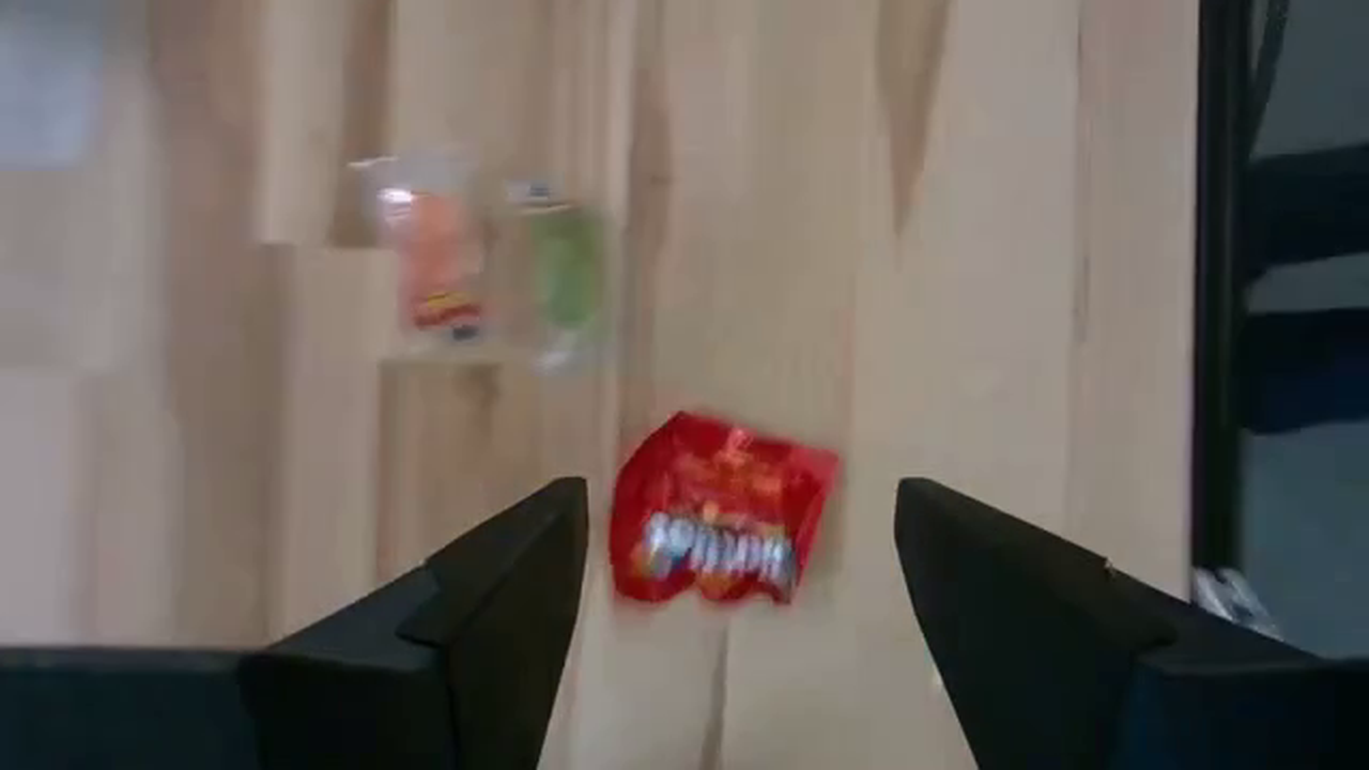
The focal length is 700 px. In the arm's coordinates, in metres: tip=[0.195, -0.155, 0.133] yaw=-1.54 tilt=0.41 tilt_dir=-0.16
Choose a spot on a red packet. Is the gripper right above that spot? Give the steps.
Red packet: pixel (717, 514)
Spot straight below the gripper: (687, 464)
Offset right in the image ≈ 0.010 m
Offset up in the image ≈ -0.017 m
Image right, in the arm's axes = (cos(yaw), sin(yaw)) = (cos(-1.54), sin(-1.54)) = (0.031, -1.000)
Image up, in the arm's axes = (-sin(yaw), cos(yaw)) = (1.000, 0.031)
Move = offset right × image right + offset up × image up = 0.010 × (0.031, -1.000) + (-0.017) × (1.000, 0.031) = (-0.017, -0.011) m
Goal = tip + move = (0.195, -0.155) + (-0.017, -0.011) = (0.178, -0.166) m
Length of the move = √((-0.017)² + (-0.011)²) = 0.02025 m
Lined up (within 0.02 m)? 0.02025 ≥ 0.02, so no
